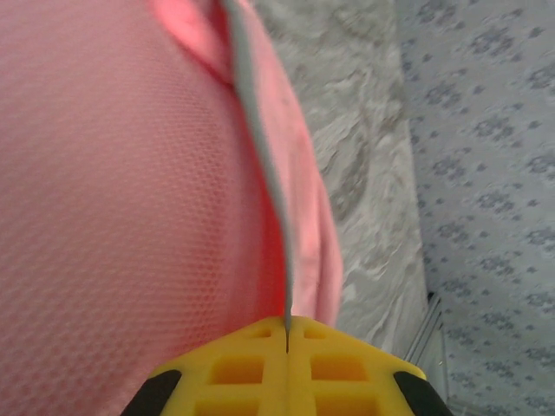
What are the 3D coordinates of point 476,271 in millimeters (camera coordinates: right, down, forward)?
(340, 110, 589)

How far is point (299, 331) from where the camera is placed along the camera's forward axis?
0.080 metres

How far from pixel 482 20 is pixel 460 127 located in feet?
0.471

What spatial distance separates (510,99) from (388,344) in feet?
1.235

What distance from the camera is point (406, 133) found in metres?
0.481

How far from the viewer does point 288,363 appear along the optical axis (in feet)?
0.216

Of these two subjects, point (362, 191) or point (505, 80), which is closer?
point (362, 191)

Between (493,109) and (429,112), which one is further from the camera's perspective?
(429,112)

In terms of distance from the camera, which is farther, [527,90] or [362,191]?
[527,90]

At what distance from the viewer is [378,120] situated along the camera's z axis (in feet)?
1.354

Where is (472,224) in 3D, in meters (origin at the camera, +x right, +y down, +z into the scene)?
(0.316, 0.026, 0.561)

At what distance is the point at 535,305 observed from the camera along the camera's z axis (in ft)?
1.814

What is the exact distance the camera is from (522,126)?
46.4 cm

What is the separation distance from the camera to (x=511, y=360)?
2.028 ft

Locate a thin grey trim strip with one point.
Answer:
(260, 147)

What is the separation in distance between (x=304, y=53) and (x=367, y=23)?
134 mm

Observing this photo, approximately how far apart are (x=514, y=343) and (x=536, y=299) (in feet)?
0.355

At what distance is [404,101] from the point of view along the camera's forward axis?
0.472 m
